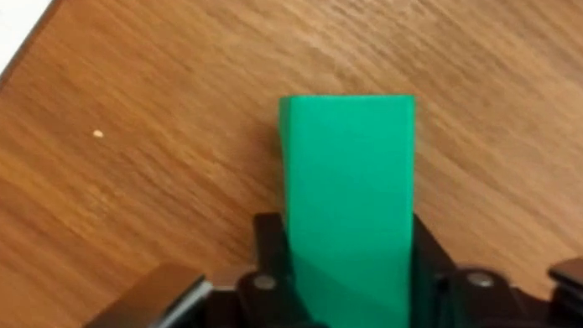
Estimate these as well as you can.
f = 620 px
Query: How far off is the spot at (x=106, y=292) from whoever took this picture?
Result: I'd say 20.7cm.
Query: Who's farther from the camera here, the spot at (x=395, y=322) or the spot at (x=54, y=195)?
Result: The spot at (x=54, y=195), it's more distant.
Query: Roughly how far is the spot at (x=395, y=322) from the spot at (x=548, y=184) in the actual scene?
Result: Roughly 8.7cm.
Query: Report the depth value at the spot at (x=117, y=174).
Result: About 20.6cm from the camera.
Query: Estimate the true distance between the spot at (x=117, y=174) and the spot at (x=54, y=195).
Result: approx 2.3cm
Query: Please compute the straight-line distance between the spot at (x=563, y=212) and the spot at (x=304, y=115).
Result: Straight line: 10.9cm.
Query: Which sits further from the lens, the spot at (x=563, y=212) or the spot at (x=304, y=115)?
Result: The spot at (x=563, y=212), I'd say.
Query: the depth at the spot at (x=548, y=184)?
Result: Approximately 21.0cm.
